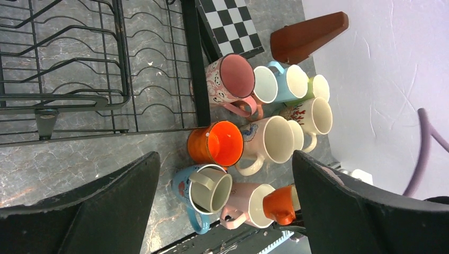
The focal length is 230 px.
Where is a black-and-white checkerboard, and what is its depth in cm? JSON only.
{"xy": [226, 12], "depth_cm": 53.7}
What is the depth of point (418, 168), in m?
0.661
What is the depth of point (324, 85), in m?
0.623
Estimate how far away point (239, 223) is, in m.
0.414
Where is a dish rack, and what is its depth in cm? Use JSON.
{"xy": [96, 79], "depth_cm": 36.8}
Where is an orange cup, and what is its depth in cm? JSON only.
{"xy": [215, 140], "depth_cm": 47.7}
